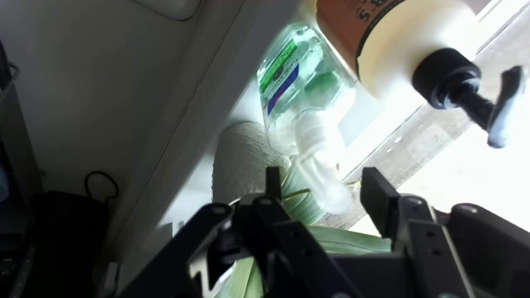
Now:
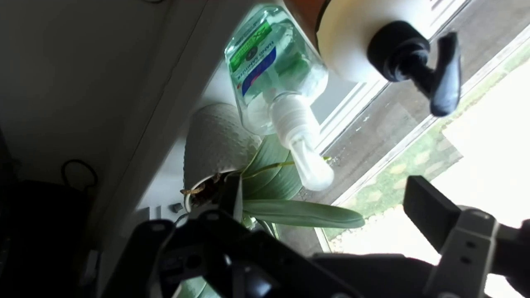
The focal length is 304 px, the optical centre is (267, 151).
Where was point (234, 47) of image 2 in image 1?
[265, 68]
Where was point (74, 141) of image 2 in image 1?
[98, 154]
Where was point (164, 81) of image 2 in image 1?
[189, 97]
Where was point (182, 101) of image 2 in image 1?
[208, 118]
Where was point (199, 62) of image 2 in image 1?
[227, 80]
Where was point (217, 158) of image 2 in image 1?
[247, 179]
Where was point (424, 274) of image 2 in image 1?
on the gripper
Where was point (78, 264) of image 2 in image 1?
[97, 275]
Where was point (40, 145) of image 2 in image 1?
[65, 157]
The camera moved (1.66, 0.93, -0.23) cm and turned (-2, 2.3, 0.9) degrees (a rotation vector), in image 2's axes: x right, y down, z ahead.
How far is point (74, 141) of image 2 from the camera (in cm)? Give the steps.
In image 1: (98, 154)
Lens distortion: small
Without the rotation = (98, 154) rotated by (2, -2.3, -0.9) degrees = (82, 146)
Shift in x = 82 − 74 = 8 px, too small to triangulate
Depth ≈ 63.0 cm
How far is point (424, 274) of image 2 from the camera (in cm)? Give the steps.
In image 1: it moves with the camera, so can't triangulate
Depth ≈ 8.7 cm
